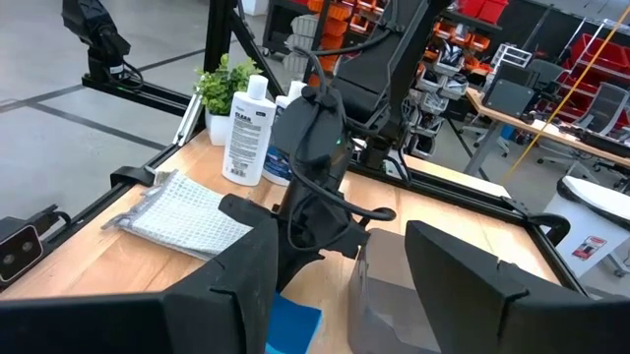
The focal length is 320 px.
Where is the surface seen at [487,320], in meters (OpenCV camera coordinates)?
(0.036, 0.029, 0.066)

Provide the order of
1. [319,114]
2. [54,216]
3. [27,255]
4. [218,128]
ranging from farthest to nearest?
[218,128] > [54,216] > [27,255] > [319,114]

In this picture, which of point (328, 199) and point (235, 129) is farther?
point (235, 129)

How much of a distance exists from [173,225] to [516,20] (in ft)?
16.211

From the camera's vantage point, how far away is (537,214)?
67.7 cm

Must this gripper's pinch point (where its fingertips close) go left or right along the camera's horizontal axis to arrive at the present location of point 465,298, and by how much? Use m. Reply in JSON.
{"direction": "right", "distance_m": 0.024}

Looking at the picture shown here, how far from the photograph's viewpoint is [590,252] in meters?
1.787

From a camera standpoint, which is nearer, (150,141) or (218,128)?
(218,128)

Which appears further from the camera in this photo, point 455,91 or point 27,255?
point 455,91

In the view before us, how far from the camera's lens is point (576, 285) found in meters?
0.534

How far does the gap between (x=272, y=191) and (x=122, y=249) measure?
0.241 metres

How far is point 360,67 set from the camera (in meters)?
0.338

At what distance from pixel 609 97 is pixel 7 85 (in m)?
5.364

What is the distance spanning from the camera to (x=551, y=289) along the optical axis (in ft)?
0.202

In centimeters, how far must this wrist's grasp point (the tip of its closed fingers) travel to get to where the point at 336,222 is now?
20.0

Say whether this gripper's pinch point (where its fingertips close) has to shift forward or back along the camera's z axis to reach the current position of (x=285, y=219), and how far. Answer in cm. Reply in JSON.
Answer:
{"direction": "forward", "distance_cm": 21.8}

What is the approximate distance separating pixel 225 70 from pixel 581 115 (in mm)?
4476

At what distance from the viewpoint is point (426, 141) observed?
2.332 metres

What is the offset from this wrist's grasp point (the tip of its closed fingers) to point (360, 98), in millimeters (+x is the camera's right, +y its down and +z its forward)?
(35, -100, 212)

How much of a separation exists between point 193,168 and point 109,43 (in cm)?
33.9

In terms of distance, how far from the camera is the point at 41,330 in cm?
3.4

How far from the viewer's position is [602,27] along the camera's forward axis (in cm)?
385.9

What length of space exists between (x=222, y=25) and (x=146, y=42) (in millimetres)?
3366

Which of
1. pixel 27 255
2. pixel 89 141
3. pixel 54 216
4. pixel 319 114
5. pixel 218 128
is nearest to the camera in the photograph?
pixel 319 114

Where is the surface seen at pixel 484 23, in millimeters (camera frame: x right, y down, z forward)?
(997, -923, 1864)

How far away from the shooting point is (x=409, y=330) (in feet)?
1.271

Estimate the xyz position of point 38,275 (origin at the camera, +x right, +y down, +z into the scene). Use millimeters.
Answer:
(-282, 98, 321)
